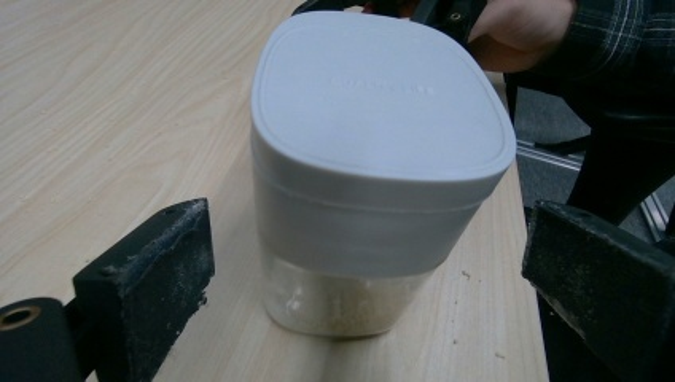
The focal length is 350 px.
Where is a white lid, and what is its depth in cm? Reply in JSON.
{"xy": [346, 86], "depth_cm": 9.9}
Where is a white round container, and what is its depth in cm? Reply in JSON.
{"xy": [382, 140], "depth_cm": 8.6}
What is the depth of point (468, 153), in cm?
8.7
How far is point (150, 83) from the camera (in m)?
0.278
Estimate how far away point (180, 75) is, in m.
0.291
